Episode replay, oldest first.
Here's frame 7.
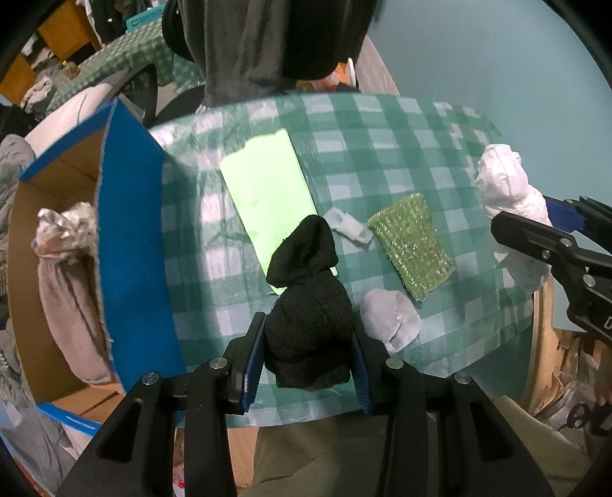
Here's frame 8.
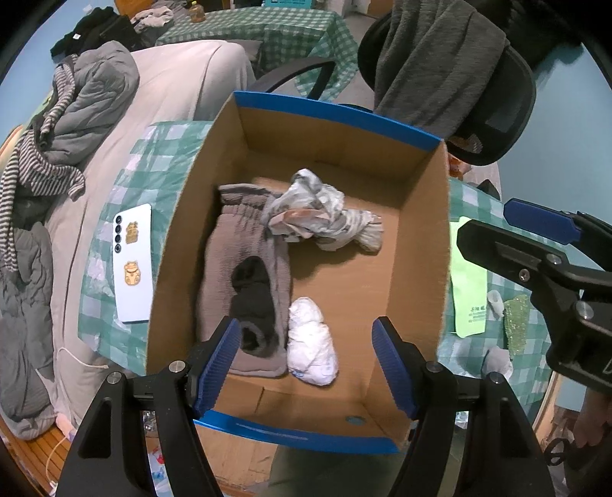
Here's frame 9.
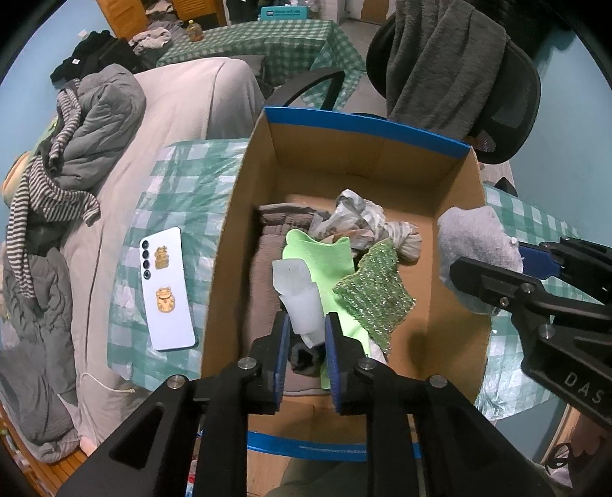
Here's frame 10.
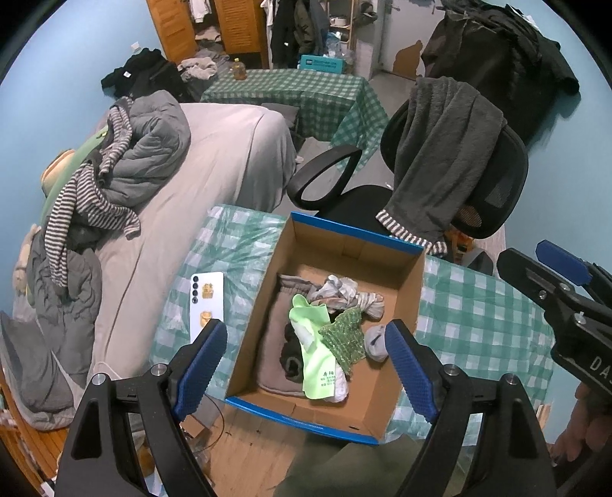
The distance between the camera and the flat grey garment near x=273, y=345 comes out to 14.0 in.
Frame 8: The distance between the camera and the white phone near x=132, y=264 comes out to 10.1 in.
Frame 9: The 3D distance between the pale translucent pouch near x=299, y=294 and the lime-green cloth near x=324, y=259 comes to 3.4 in.
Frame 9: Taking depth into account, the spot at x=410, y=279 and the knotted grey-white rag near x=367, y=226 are 4.2 in apart.
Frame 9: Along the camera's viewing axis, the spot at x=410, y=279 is 10.4 in out.
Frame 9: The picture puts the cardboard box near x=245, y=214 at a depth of 8.3 in.
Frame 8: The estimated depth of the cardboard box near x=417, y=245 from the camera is 8.9 in.
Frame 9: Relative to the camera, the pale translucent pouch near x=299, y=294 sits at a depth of 4.7 in.
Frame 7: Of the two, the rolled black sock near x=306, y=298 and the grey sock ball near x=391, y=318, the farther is the grey sock ball.
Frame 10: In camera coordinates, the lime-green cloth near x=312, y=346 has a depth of 13.6 in.
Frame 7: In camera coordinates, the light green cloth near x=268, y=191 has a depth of 9.2 in.
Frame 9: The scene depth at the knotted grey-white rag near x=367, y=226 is 8.2 in.
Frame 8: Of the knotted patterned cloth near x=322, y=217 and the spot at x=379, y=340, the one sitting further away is the knotted patterned cloth near x=322, y=217.
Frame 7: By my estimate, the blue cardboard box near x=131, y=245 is 6.2 in from the camera.
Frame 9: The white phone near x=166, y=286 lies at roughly 10.5 in from the camera.
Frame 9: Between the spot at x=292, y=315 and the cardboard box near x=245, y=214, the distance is 4.9 in.
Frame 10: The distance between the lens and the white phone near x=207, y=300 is 16.7 in.
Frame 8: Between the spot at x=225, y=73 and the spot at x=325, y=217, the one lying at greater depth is the spot at x=225, y=73.
